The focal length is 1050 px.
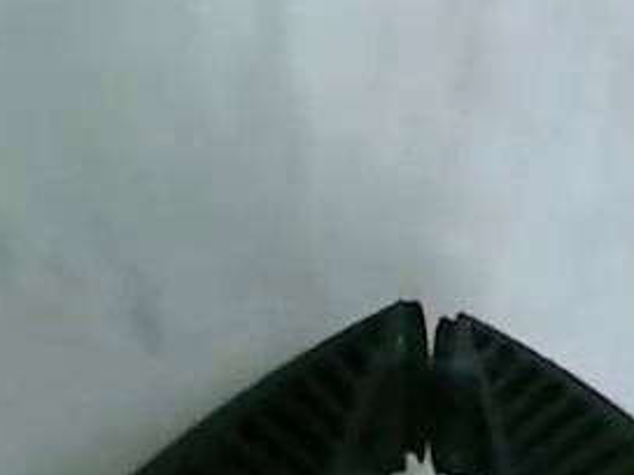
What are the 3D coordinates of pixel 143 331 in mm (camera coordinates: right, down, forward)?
(-23, 13, 152)

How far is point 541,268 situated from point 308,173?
3.6cm

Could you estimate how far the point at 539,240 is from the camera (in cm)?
14.5

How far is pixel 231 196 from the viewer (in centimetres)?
15.1

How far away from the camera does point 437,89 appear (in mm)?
148

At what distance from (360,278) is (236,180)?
0.022 meters

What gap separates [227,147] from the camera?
15.2 cm

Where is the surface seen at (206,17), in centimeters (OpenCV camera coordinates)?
(-1.6, -3.1, 15.3)

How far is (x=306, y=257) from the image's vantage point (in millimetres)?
150

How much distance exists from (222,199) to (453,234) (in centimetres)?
3.3

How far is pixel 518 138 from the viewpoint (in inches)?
5.76

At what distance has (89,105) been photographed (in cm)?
15.4

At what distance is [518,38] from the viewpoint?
0.481 ft

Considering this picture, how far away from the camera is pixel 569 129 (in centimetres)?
14.5

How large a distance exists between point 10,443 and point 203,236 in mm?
37

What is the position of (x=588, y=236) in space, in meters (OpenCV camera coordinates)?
(0.038, 0.000, 0.144)

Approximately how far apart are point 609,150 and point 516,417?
0.051 meters
